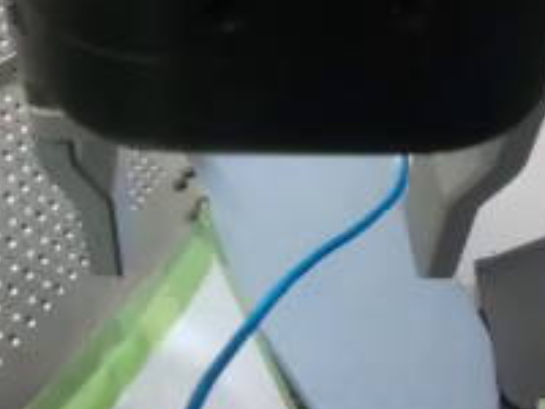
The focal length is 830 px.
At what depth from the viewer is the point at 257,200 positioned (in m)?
0.878

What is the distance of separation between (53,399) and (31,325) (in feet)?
0.133

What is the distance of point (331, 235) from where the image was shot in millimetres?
980

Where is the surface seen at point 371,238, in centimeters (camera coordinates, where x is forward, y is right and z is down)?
(106.4, 12.6, 4.3)

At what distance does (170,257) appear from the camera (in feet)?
2.081

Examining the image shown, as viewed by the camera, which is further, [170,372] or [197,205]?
[197,205]

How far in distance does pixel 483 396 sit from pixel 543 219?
374mm

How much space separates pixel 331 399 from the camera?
33.14 inches

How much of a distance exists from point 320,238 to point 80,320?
50.6cm

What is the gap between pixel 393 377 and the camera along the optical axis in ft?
3.171

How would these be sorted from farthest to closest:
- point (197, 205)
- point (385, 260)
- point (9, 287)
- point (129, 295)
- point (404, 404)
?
point (385, 260)
point (404, 404)
point (197, 205)
point (129, 295)
point (9, 287)

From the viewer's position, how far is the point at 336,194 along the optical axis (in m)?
1.036

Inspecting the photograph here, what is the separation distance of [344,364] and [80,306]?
458 mm

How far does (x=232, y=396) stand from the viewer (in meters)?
0.664

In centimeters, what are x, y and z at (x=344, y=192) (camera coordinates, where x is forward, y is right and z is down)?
(105.7, 9.1, -1.5)

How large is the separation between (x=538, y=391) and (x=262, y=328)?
1.850 feet

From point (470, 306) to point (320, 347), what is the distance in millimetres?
448

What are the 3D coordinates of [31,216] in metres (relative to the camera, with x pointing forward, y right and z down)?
(0.468, -0.139, 0.007)

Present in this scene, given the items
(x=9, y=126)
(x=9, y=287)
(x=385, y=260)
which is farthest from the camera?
(x=385, y=260)

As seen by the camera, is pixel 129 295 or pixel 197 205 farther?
pixel 197 205

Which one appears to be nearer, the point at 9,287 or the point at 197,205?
the point at 9,287

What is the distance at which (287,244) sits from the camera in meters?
0.891

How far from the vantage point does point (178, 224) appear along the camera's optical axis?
673 mm
